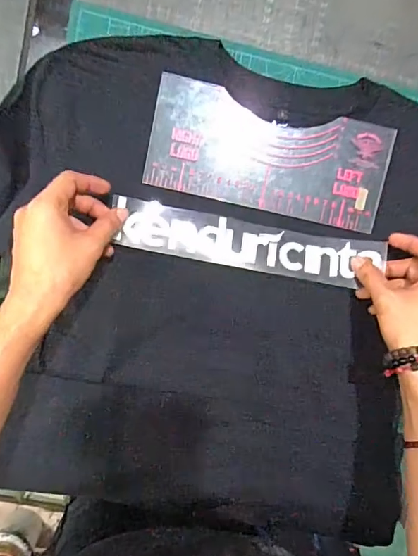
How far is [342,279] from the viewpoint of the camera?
1.563 ft

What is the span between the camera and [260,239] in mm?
474

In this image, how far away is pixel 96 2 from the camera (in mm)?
461

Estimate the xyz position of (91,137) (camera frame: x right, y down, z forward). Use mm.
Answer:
(-122, -147, 467)

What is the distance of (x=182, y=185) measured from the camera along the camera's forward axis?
47.2cm

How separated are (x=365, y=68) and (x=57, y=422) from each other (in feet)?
1.69

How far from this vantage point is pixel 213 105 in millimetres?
473

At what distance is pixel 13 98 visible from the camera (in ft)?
1.52

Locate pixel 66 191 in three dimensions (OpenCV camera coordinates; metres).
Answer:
(-0.129, -0.077, 0.401)

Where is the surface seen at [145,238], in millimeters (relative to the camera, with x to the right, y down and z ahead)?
(-66, -40, 456)

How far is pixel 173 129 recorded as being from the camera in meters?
0.47

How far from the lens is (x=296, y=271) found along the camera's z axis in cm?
47.7

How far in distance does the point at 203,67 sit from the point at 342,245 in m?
0.24

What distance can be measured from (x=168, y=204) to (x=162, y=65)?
143mm

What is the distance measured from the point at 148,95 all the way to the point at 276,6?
6.58 inches

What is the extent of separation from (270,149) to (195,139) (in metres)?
0.08

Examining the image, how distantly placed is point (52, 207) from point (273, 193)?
8.95 inches

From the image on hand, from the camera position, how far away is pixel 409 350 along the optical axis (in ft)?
1.26
